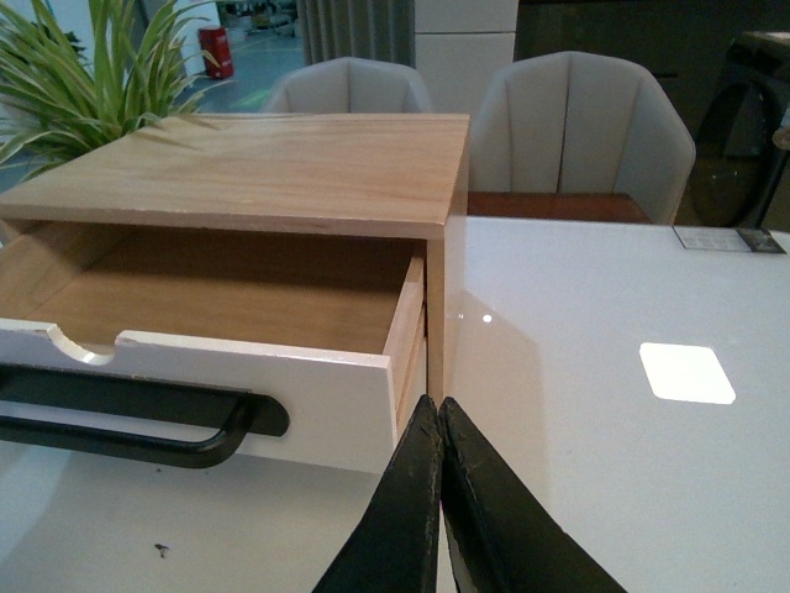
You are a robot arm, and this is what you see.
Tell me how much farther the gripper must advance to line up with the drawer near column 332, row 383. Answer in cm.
About 10.1 cm, forward only.
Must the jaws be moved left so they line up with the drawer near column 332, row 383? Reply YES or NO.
YES
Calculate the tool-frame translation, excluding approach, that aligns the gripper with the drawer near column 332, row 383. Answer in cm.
Move the gripper 3.7 cm left and 7.6 cm down.
